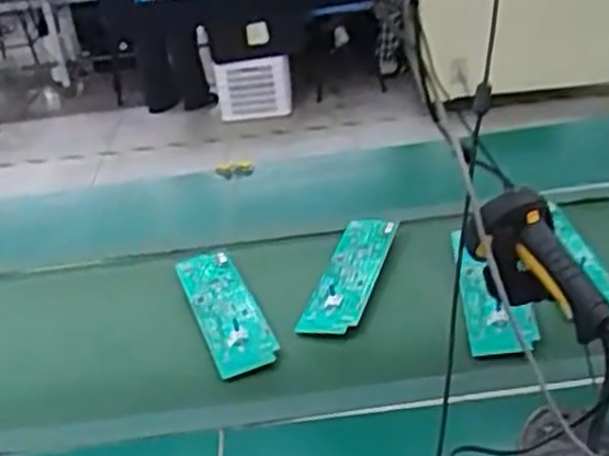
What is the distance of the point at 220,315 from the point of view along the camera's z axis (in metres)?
1.108

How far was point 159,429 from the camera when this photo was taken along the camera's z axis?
36.99 inches

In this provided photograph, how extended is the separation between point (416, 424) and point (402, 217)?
53.1 cm

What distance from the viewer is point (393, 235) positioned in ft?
4.065

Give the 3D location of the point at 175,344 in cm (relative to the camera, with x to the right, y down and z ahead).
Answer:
(-17.7, 16.0, 109.7)

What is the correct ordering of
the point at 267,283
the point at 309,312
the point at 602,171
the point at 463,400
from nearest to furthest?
the point at 463,400 < the point at 309,312 < the point at 267,283 < the point at 602,171

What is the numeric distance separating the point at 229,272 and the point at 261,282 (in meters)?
0.055

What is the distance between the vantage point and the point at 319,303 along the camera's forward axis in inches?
43.62

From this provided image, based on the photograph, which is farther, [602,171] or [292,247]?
[602,171]

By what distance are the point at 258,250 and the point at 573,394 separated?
55.3 centimetres

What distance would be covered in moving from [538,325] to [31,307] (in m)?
0.779

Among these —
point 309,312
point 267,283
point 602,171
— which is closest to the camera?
point 309,312

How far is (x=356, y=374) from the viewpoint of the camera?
0.988m

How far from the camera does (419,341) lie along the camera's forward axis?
3.327 ft

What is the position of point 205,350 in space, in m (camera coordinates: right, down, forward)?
(-0.131, 0.162, 1.064)

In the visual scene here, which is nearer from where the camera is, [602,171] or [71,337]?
[71,337]

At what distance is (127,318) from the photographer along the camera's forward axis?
117.8 cm

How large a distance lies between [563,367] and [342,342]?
10.73 inches

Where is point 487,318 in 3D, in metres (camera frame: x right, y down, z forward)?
(0.233, 0.115, 1.028)

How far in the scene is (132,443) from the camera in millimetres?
943

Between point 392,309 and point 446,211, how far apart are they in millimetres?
283

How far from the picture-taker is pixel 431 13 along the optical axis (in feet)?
2.216
